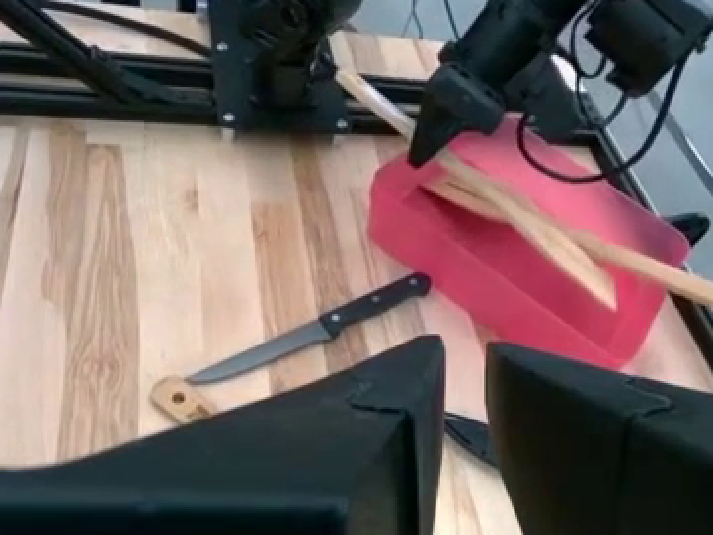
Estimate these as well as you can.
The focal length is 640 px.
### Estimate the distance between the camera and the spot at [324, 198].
23.6 inches

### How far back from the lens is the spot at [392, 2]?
101.3 inches

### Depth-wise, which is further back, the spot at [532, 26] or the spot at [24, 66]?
The spot at [24, 66]

